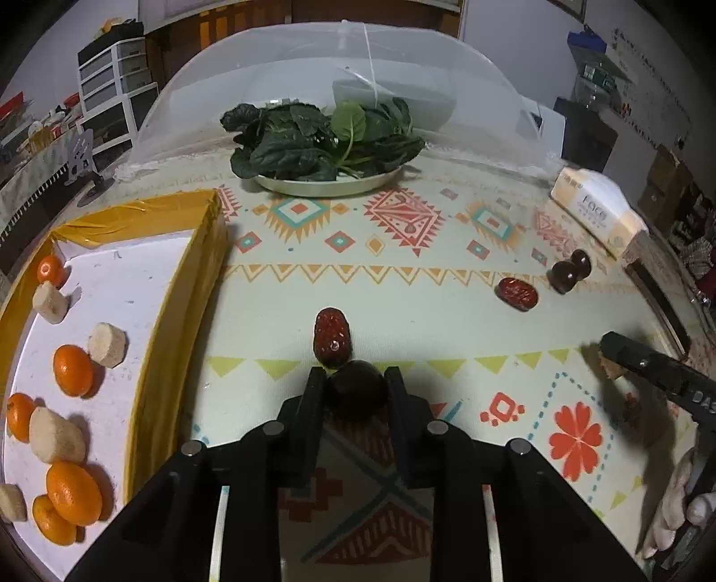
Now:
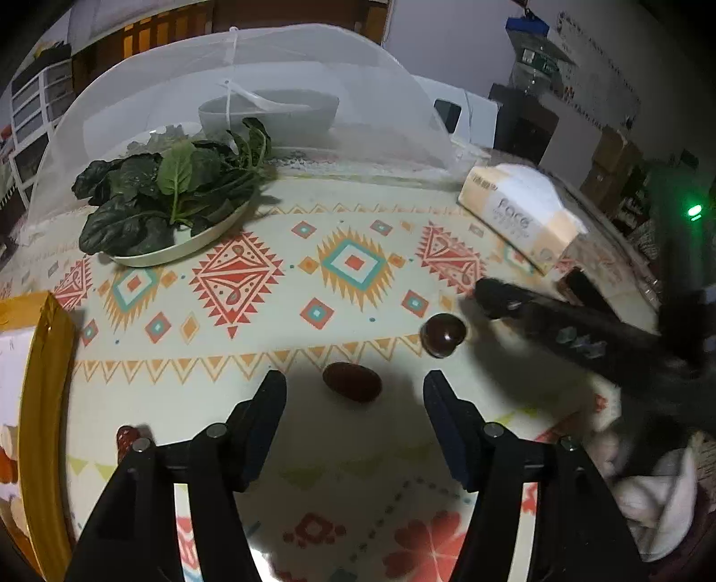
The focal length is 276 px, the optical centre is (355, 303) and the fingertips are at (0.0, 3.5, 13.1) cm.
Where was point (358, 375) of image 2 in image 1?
[523, 288]
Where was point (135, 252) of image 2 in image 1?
[308, 180]
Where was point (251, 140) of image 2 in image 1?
[403, 116]
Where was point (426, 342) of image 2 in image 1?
[553, 279]
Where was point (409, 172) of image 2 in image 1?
[514, 166]
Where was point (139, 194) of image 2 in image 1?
[318, 133]
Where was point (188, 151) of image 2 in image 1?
[358, 110]
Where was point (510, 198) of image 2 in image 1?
[592, 195]
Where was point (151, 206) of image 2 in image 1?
[322, 147]
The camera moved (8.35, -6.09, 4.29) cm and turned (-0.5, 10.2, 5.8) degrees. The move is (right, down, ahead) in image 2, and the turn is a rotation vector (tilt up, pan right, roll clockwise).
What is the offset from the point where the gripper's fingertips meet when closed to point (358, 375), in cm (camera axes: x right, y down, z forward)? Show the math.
Same point in image 1: (523, 288)
Lens distortion: too large to triangulate
Depth ~ 14.0 cm
Right of the camera = (x - centre x) * depth / focal length = (358 - 355) * 14.0 / 276 = 0.2 cm
Down from the camera = (y - centre y) * depth / focal length = (375 - 303) * 14.0 / 276 = 3.7 cm
Offset = (right, down, depth) - fingertips = (0.2, 3.7, 14.0) - (0.0, 3.5, 13.1) = (0.2, 0.2, 0.9) cm
Is that point where the fingertips would close? maybe
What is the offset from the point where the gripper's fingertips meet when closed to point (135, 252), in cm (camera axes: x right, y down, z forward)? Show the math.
Same point in image 1: (308, 180)
Lens distortion: too large to triangulate
Depth ~ 16.4 cm
Right of the camera ~ -17.4 cm
Down from the camera ~ -4.0 cm
Offset = (right, down, depth) - fingertips = (-17.4, -4.0, 16.4) - (0.0, 3.5, 13.1) = (-17.4, -7.5, 3.3) cm
Is that point where the fingertips would close? no
